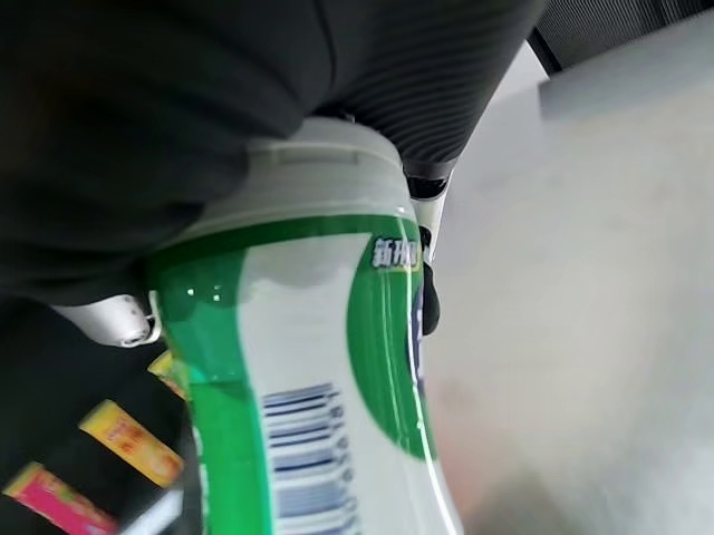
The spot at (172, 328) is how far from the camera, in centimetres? Roughly 7.2 centimetres
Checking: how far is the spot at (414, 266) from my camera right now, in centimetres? Roughly 7.8 centimetres
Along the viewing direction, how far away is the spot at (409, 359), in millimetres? Roughly 79 millimetres
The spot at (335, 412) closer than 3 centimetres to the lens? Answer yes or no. No
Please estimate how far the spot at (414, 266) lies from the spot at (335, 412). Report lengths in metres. Roughly 0.035 metres
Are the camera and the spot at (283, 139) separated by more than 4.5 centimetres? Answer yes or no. Yes
